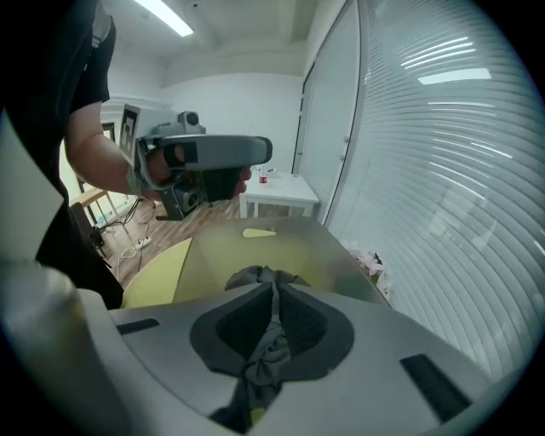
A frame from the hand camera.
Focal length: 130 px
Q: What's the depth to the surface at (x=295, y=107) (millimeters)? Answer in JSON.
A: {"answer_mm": 1932}
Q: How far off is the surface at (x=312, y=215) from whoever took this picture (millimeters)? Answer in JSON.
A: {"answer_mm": 987}
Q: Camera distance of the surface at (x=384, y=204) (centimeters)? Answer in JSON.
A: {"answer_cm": 36.0}
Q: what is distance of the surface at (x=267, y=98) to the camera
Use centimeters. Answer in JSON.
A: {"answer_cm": 185.8}
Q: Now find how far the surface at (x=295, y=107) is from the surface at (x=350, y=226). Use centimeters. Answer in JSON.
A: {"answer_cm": 250.0}
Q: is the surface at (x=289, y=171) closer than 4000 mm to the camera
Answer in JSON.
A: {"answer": true}
